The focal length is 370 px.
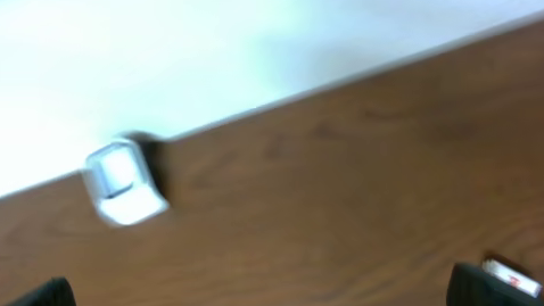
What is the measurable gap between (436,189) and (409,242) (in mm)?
85

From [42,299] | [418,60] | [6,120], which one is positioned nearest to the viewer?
[42,299]

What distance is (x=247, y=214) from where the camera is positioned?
1.881ft

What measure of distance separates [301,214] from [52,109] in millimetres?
403

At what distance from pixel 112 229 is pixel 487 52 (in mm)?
674

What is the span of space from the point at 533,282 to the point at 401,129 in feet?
0.836

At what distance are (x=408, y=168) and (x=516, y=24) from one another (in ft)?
0.957

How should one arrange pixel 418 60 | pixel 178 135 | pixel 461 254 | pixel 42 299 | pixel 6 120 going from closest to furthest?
pixel 42 299 → pixel 461 254 → pixel 6 120 → pixel 418 60 → pixel 178 135

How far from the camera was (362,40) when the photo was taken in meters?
0.555

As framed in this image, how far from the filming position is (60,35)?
0.435 m

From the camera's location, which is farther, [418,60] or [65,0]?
[418,60]

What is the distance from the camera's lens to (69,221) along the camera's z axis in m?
0.649

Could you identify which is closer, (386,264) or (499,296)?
(499,296)

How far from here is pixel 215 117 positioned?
640mm

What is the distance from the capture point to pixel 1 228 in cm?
68.4

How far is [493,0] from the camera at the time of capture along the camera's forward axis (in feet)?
1.778

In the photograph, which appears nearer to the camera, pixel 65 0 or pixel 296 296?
pixel 65 0

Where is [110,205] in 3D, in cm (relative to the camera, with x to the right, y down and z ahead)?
(-25.2, 8.2, 56.1)

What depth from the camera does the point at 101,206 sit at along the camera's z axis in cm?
56.2

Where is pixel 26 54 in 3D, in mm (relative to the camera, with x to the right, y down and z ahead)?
(-306, -123, 445)

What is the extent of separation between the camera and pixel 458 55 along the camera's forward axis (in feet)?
1.974

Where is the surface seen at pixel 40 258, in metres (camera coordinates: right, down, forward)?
(-0.415, 0.190, 0.630)

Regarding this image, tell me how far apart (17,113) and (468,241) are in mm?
652
